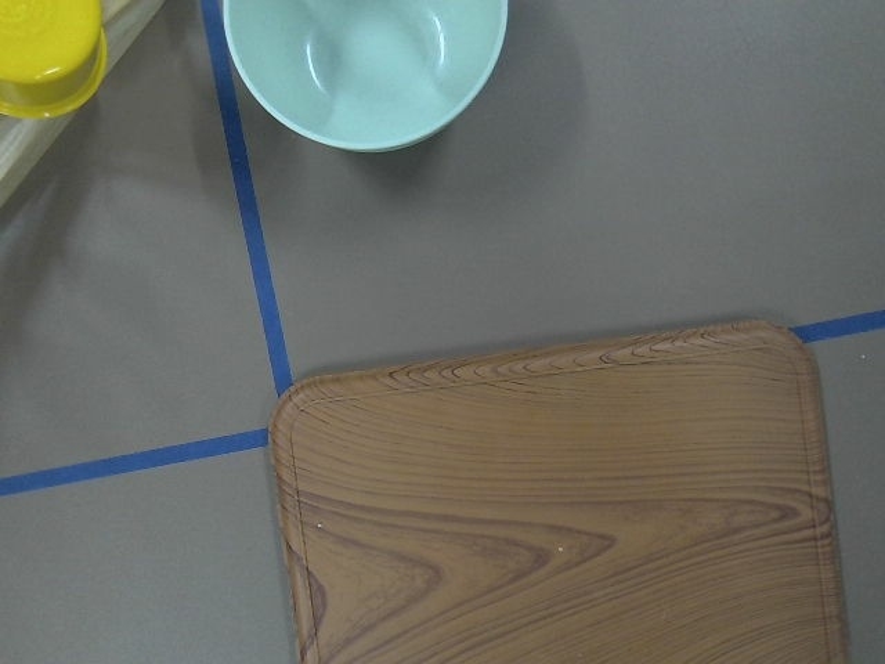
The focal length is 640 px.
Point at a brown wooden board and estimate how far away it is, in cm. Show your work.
Location: (616, 498)
Edge pixels: (287, 550), (828, 487)
Apparent size = √((828 − 287)² + (550 − 487)²) = 545 px
Actual size ≈ 29.7 cm
Distance = focal length × actual size ÷ apparent size = 640 × 29.7 ÷ 545 = 34.9 cm
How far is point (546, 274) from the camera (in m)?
0.361
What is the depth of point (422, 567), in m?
0.348
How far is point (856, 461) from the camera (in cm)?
35.9
